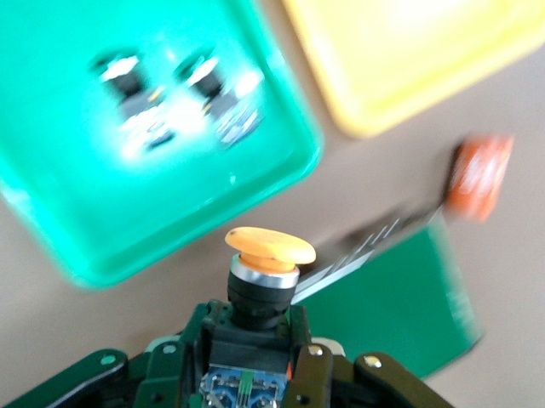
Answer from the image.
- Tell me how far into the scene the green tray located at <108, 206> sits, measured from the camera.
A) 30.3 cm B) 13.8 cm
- A) 30.3 cm
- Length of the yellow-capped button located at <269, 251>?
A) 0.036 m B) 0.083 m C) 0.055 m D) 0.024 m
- A) 0.036 m
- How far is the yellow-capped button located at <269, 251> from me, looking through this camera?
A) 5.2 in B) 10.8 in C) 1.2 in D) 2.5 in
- A) 5.2 in
